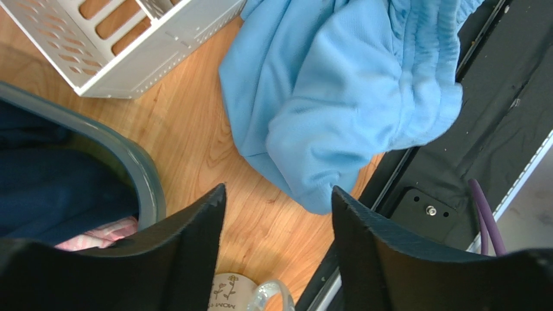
**left or right of the gripper, the pink cloth located at 98,238?**
left

**How far away along the pointing direction is the pink cloth located at 98,238 from the gripper fingertips in cm?**
0.8 cm

**In this image, how far are the gripper's fingertips from the basket located at 104,74 in cm?**
16.9 cm

